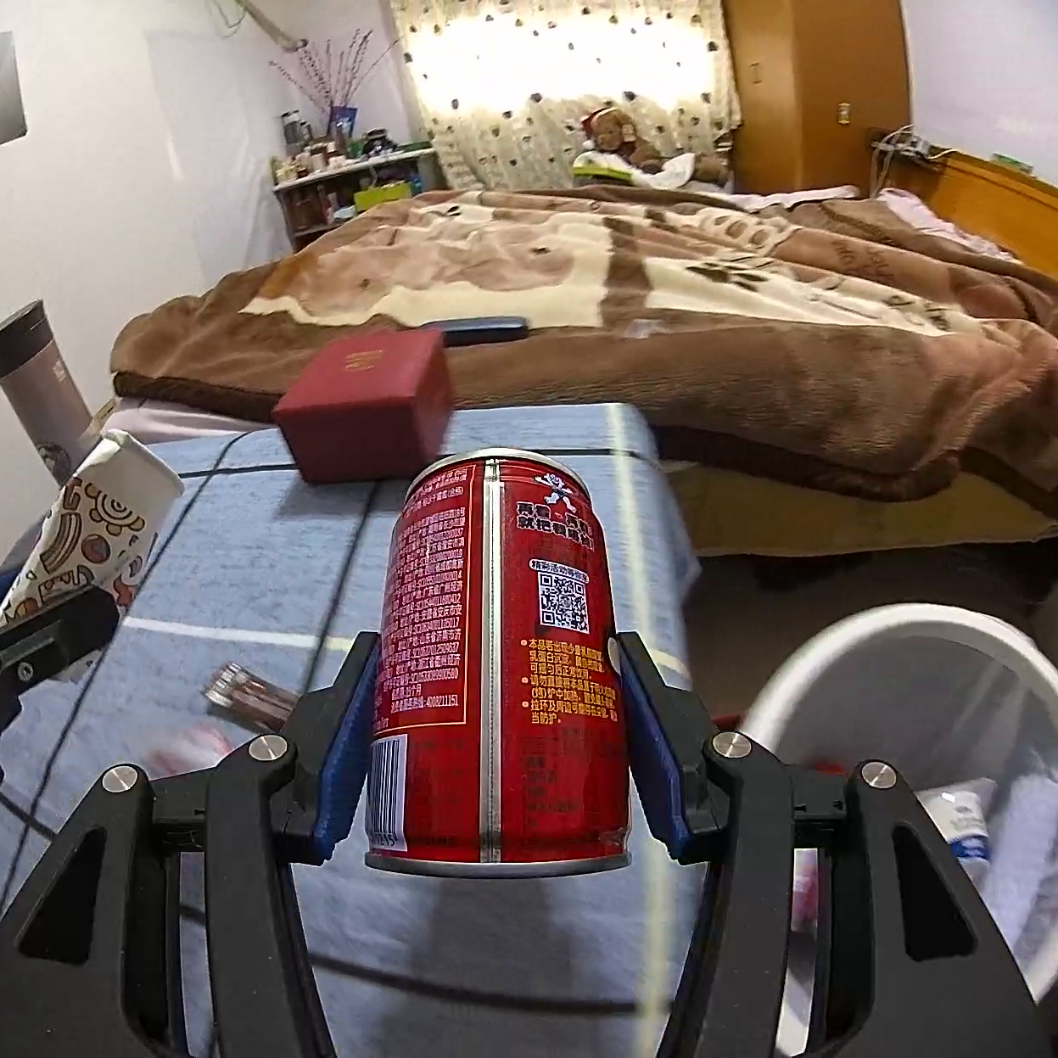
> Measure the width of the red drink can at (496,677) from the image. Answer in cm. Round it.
4
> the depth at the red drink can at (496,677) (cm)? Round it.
8
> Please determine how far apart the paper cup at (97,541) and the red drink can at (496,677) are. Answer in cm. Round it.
12
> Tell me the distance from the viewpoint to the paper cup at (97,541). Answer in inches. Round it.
5
